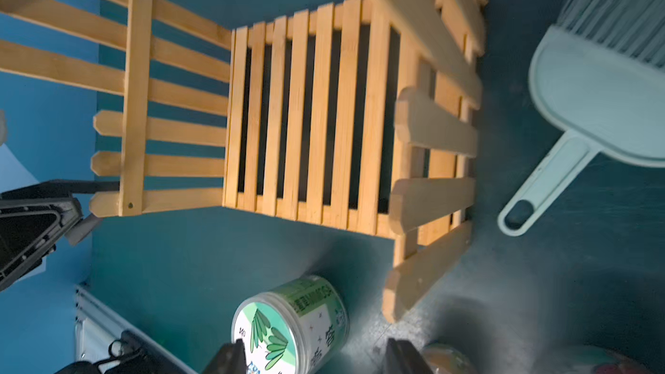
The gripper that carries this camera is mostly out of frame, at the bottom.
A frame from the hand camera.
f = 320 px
Question: How far does the TCP still need to travel forward to reach the level of the container located at [291, 326]?
(A) 0.588 meters
(B) 0.275 meters
(C) 0.129 meters
Answer: C

Question: I'm aiming for the container located at [291, 326]: left or right from here?
(A) left
(B) right
Answer: A

